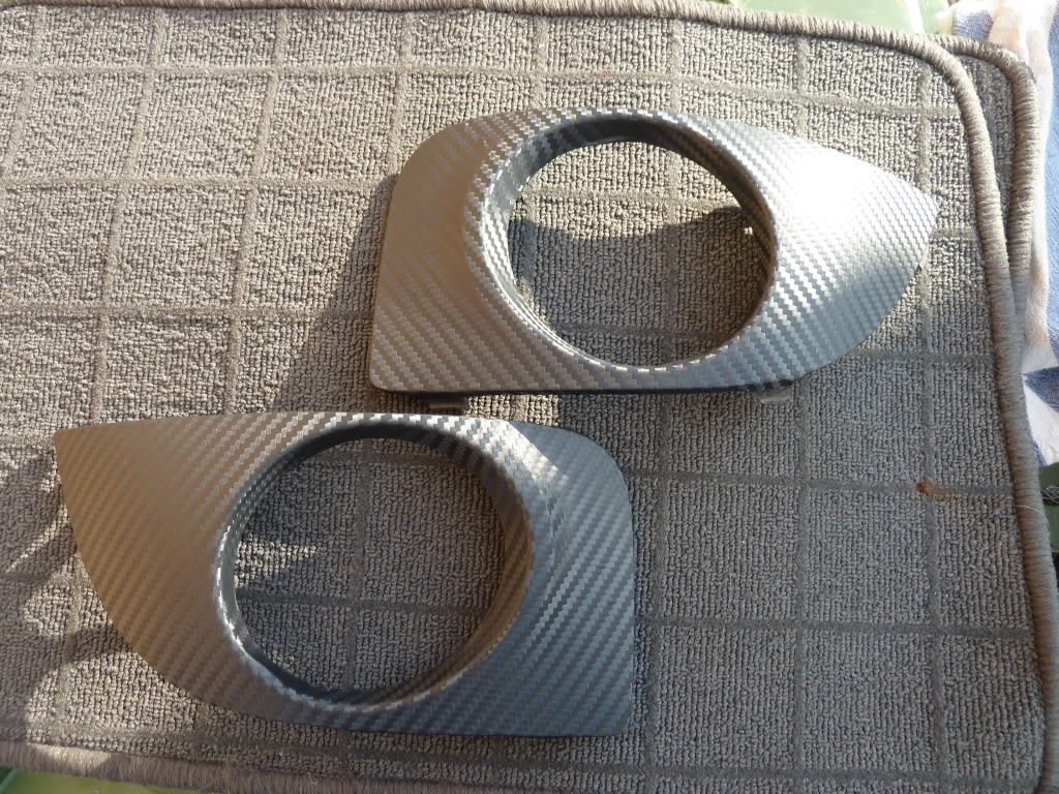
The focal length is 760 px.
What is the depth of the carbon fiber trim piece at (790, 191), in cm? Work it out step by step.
Edges: (382, 248), (927, 248)
True size ≈ 22.9 cm
Size in the image = 927 − 382 = 545 px
Distance from the camera = focal length × true size ÷ size in the image = 760 × 22.9 ÷ 545 = 31.9 cm
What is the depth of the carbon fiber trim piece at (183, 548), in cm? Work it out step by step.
Edges: (83, 567), (635, 567)
True size ≈ 21.7 cm
Size in the image = 635 − 83 = 552 px
Distance from the camera = focal length × true size ÷ size in the image = 760 × 21.7 ÷ 552 = 29.9 cm
